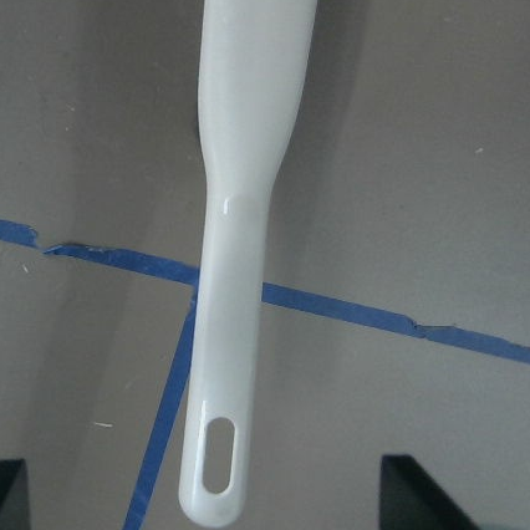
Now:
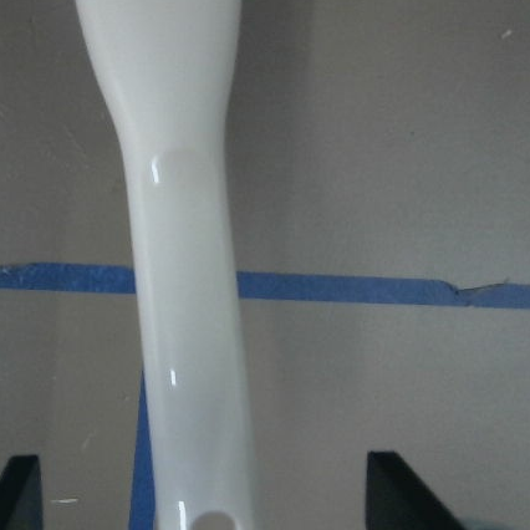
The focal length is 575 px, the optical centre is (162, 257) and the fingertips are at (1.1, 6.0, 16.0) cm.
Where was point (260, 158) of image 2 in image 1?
[291, 205]
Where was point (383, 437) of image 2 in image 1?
[345, 425]
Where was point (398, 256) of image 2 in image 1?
[377, 292]
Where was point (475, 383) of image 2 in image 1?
[420, 398]
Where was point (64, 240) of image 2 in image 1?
[144, 237]
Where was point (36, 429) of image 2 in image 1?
[96, 367]
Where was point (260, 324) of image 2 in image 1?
[269, 323]
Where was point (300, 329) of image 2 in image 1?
[297, 331]
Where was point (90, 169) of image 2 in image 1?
[173, 192]
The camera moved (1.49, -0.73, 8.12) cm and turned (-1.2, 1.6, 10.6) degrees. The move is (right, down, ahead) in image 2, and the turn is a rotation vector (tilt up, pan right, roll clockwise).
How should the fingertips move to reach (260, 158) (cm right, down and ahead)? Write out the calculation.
In image 1: (291, 205)
Lens distortion: small
Without the rotation = (291, 205) rotated by (1.2, -1.6, -10.6) degrees = (262, 172)
Parallax in y = 172 - 158 = 14 px
Pixels from centre = 172 - 257 = -85 px
Depth = (focal length * move down - pixels from centre * move ahead) / parallax = (575 * (-0.73) - (-85) * 8.12) / 14 = (-419.75 - (-690.2)) / 14 = 270.45 / 14 = 19.3 cm
Right of the camera = (x - centre x) * depth / focal length = (260 - 162) * 19.3 / 575 = 3.3 cm
Down from the camera = (y - centre y) * depth / focal length = (158 - 257) * 19.3 / 575 = -3.3 cm
Offset = (right, down, depth) - fingertips = (3.3, -3.3, 19.3) - (1.1, 6.0, 16.0) = (2.2, -9.3, 3.3) cm
Would the fingertips close on that exact spot? no
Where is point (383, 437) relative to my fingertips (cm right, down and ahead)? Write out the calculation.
In image 1: (345, 425)
Lens distortion: small
Without the rotation = (345, 425) rotated by (1.2, -1.6, -10.6) degrees = (353, 376)
Parallax in y = 376 - 437 = -61 px
Pixels from centre = 376 - 257 = 119 px
Depth = (focal length * move down - pixels from centre * move ahead) / parallax = (575 * (-0.73) - 119 * 8.12) / (-61) = (-419.75 - 966.28) / (-61) = -1386.03 / (-61) = 22.7 cm
Right of the camera = (x - centre x) * depth / focal length = (383 - 162) * 22.7 / 575 = 8.7 cm
Down from the camera = (y - centre y) * depth / focal length = (437 - 257) * 22.7 / 575 = 7.1 cm
Offset = (right, down, depth) - fingertips = (8.7, 7.1, 22.7) - (1.1, 6.0, 16.0) = (7.6, 1.1, 6.7) cm
Would the fingertips close on that exact spot? no
